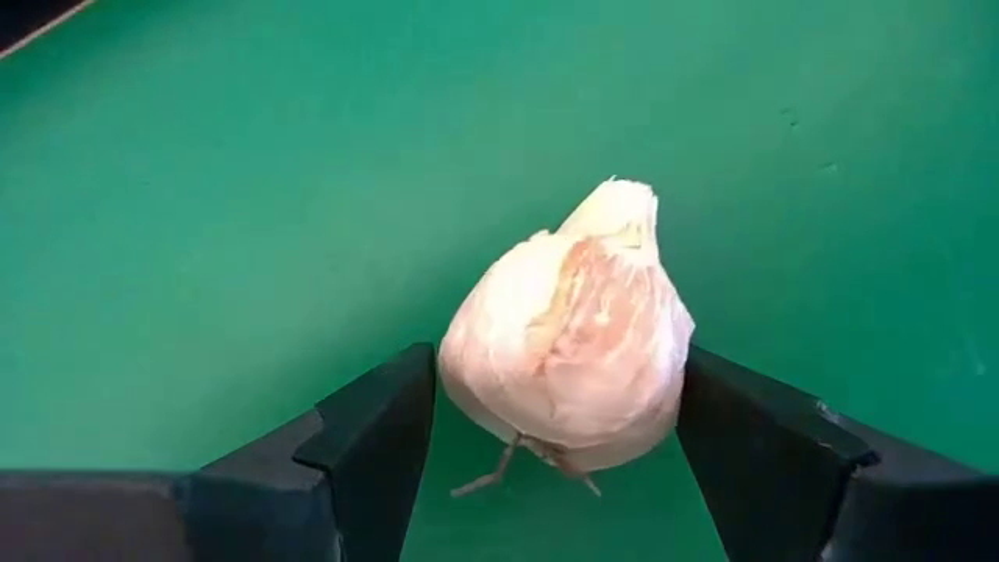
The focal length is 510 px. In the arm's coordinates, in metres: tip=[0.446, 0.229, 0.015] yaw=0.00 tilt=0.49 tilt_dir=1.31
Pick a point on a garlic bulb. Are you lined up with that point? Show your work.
Garlic bulb: pixel (565, 337)
Spot straight below the gripper: (550, 374)
Error right in the image ~ -0.003 m
Error up in the image ~ 0.007 m
Image right, in the arm's axes = (cos(yaw), sin(yaw)) = (cos(0.00), sin(0.00)) = (1.000, 0.000)
Image up, in the arm's axes = (-sin(yaw), cos(yaw)) = (0.000, 1.000)
Move = error right * image right + error up * image up = -0.003 * (1.000, 0.000) + 0.007 * (0.000, 1.000) = (-0.003, 0.007) m
Goal = tip + move = (0.446, 0.229) + (-0.003, 0.007) = (0.443, 0.236) m
Distance to move = sqrt((-0.003)**2 + 0.007**2) = 0.008 m
Lined up (within 0.02 m)? 0.008 < 0.02, so yes
